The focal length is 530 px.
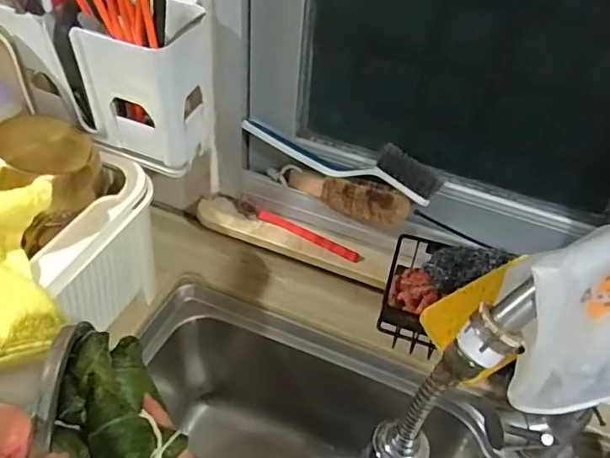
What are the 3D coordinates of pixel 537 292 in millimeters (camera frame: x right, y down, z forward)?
(133, 36, 306)

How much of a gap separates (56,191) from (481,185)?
47.3 centimetres

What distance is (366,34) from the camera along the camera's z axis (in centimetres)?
59.0

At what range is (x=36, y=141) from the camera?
1.744ft

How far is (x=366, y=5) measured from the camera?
0.571 m

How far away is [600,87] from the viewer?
0.527 meters

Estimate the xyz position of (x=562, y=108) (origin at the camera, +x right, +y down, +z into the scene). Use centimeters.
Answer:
(26.6, -12.5, 55.0)

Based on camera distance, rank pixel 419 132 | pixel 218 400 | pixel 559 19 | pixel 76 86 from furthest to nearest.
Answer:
1. pixel 218 400
2. pixel 419 132
3. pixel 76 86
4. pixel 559 19

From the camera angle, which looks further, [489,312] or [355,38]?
[355,38]

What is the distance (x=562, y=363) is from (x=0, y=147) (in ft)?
1.699

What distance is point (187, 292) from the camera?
29.28 inches

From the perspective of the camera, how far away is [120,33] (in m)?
0.475

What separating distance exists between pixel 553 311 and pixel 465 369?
0.205 ft

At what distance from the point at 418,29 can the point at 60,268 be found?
43.3cm

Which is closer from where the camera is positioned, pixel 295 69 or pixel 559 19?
pixel 559 19

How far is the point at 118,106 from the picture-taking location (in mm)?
574

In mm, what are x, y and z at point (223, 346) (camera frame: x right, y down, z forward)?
(-128, 185, 837)

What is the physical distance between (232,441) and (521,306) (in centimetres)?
62.2

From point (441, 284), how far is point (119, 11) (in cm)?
36.9

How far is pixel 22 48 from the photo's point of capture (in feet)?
1.818

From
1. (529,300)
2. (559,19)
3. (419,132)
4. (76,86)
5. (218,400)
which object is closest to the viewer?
(529,300)

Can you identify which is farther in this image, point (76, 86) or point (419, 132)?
point (419, 132)

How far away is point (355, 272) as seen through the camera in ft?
2.144
